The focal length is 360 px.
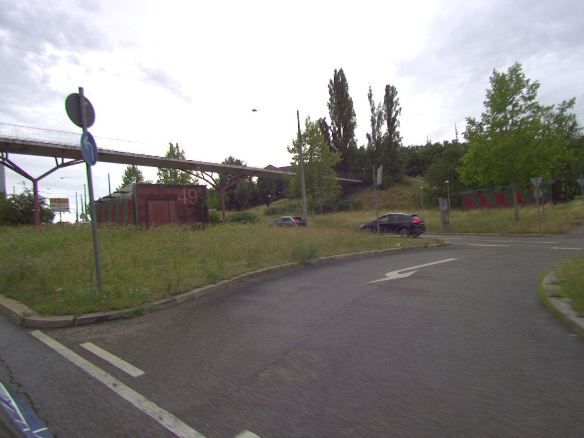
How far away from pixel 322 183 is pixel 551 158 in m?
20.5

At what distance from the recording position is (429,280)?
7.96m

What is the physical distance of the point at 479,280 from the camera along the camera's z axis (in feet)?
25.1

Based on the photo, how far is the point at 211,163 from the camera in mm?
43865

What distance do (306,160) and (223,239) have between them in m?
24.3

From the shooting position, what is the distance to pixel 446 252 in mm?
13121

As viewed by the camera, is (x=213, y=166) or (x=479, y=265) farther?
(x=213, y=166)

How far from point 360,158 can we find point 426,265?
198 ft

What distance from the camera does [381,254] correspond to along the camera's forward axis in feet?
44.0

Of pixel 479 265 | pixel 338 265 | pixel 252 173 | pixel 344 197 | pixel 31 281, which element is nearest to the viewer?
pixel 31 281

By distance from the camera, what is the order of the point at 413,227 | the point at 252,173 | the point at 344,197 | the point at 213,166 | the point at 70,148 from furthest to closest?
the point at 344,197
the point at 252,173
the point at 213,166
the point at 70,148
the point at 413,227

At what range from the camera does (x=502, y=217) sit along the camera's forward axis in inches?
1179

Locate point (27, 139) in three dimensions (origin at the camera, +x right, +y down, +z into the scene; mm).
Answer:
(-22359, -6579, 31259)

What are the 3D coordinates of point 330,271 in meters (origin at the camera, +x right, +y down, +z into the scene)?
(1.04, 1.36, 9.69)

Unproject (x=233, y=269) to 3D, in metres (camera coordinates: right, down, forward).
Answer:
(-1.51, 1.28, 9.52)

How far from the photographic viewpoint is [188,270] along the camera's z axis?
31.9ft

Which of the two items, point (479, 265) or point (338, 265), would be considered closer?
point (479, 265)

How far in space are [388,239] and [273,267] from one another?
8093mm

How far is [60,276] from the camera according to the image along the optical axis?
8.18m

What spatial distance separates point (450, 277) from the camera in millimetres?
8115

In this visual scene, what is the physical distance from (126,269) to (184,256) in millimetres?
2588

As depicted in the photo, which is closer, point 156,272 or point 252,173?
point 156,272

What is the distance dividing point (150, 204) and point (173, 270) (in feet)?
39.5
